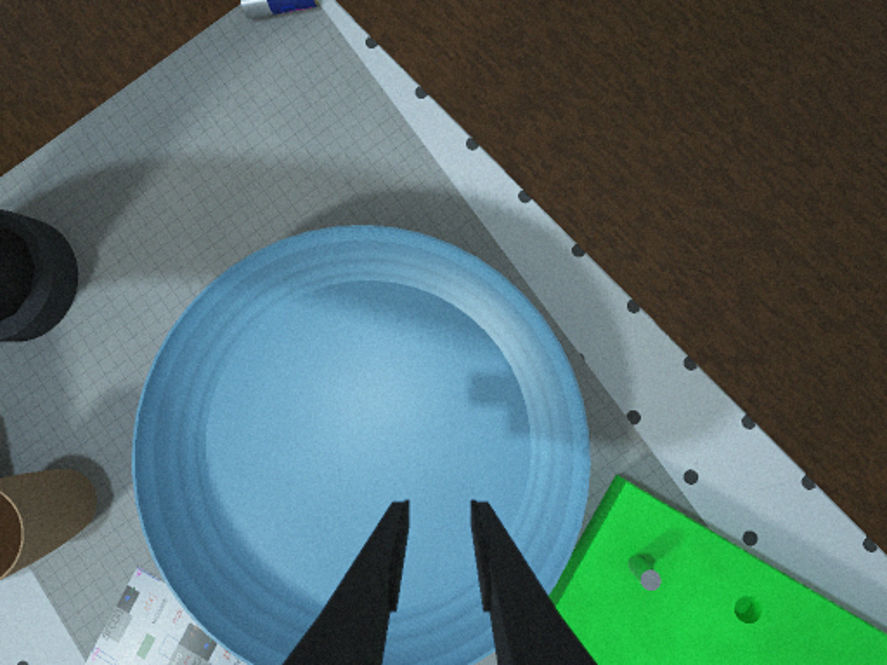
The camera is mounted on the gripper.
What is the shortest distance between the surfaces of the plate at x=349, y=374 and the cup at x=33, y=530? 0.048 metres
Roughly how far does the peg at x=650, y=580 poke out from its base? 0.017 metres
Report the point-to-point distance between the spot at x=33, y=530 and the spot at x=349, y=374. 0.195 metres
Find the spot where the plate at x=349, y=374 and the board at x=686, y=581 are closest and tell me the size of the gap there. 0.018 metres
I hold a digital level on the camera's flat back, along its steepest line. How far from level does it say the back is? 4 deg
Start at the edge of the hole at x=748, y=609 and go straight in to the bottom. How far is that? 0.009 metres
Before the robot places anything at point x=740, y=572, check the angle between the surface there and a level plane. 0 deg
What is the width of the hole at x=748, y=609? 0.016 metres
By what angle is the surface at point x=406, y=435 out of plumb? 90 deg
